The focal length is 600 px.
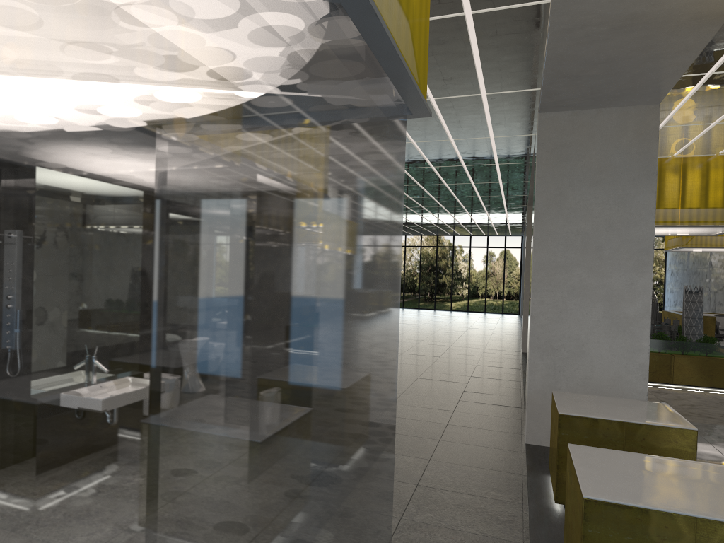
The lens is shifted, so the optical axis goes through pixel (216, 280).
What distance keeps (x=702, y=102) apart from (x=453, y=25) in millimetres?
6248

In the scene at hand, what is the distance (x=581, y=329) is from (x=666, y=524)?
6126 mm

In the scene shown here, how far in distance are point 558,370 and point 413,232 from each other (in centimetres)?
3754

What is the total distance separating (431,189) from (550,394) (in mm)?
13956

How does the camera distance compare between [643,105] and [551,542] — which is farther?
[643,105]

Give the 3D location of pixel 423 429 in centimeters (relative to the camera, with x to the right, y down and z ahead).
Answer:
(362, 259, 1051)

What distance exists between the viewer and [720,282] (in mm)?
29730

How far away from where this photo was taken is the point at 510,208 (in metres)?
27.8

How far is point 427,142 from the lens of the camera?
14.6 metres

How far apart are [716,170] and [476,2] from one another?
12.2m

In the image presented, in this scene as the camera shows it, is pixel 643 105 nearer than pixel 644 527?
No

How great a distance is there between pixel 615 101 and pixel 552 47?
2860 mm

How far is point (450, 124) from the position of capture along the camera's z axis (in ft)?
41.8

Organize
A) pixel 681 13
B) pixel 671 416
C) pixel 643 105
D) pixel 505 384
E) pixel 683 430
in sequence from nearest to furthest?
pixel 681 13 < pixel 683 430 < pixel 671 416 < pixel 643 105 < pixel 505 384

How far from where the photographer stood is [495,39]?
817 centimetres

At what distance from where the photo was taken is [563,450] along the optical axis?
22.7 feet

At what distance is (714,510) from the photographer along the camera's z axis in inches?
161

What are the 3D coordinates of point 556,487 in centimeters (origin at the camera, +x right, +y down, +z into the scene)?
(393, 238, 696)

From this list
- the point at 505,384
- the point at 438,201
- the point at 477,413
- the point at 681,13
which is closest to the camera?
the point at 681,13

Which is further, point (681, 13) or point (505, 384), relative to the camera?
point (505, 384)

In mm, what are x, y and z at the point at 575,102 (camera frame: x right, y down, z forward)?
(5441, -2684, 9109)

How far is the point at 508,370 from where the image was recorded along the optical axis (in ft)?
58.0

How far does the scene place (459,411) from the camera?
11982 mm
